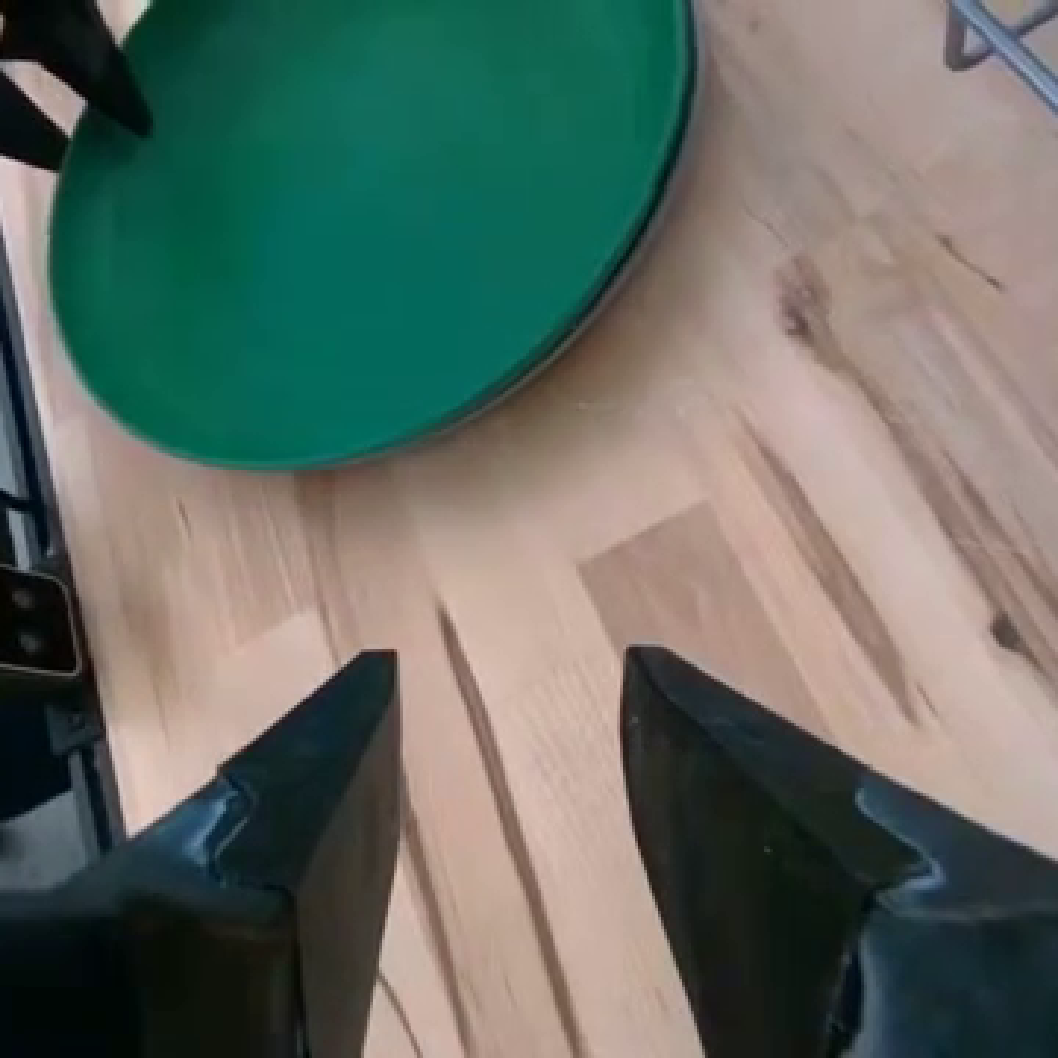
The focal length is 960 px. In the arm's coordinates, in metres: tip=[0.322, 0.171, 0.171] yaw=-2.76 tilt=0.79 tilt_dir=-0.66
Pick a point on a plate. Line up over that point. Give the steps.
Plate: pixel (377, 204)
Spot straight below the gripper: (777, 769)
Error right in the image ≈ -0.118 m
Error up in the image ≈ 0.205 m
Image right, in the arm's axes = (cos(yaw), sin(yaw)) = (cos(-2.76), sin(-2.76)) = (-0.928, -0.372)
Image up, in the arm's axes = (-sin(yaw), cos(yaw)) = (0.372, -0.928)
Move = error right × image right + error up × image up = -0.118 × (-0.928, -0.372) + 0.205 × (0.372, -0.928) = (0.186, -0.146) m
Target = tip + move = (0.322, 0.171) + (0.186, -0.146) = (0.508, 0.025) m
Distance to move = √(0.186² + (-0.146)²) = 0.236 m
Lined up to begin with (within 0.02 m)? 0.236 ≥ 0.02, so no
